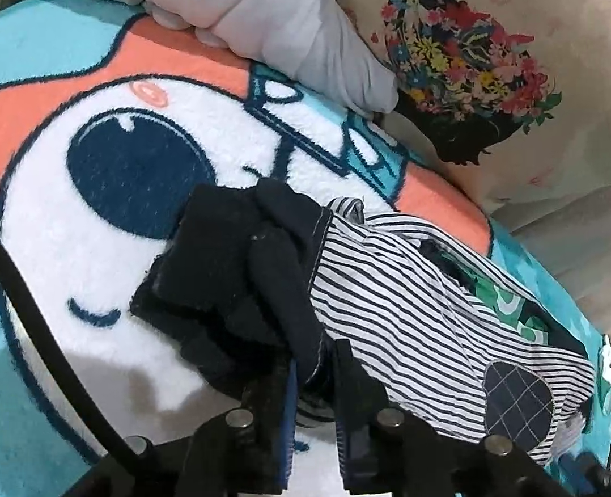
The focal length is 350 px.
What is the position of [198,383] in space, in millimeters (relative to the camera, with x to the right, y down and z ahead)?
(-50, 63, 149)

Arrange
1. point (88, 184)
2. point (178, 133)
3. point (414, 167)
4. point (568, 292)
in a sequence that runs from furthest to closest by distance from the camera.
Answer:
1. point (568, 292)
2. point (414, 167)
3. point (178, 133)
4. point (88, 184)

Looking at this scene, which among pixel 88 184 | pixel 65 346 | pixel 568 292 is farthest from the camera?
pixel 568 292

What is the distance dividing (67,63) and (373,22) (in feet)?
0.80

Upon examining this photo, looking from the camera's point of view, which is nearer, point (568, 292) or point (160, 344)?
point (160, 344)

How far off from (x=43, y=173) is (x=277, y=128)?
173 millimetres

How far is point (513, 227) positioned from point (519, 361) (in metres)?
0.22

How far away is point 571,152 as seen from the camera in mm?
231

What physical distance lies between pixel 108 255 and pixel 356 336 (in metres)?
0.14

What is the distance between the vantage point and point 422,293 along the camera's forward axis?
21.8 cm

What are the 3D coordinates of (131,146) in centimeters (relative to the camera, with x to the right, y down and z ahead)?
(-10.8, -6.3, 18.9)

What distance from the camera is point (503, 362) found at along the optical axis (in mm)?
244

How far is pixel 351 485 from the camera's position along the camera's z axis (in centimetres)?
6.6

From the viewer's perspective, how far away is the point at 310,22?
0.24 metres

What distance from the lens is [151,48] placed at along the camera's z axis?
0.24 m

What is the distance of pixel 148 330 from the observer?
0.15m

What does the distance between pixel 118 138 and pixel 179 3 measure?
5.30 inches

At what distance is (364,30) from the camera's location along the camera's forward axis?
252mm

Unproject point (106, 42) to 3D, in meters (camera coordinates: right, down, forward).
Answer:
(-0.166, -0.172, 0.217)

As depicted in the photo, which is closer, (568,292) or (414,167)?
(414,167)

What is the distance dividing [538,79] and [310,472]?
0.29 meters

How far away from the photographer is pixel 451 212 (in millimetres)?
321

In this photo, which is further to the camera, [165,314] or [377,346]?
[377,346]
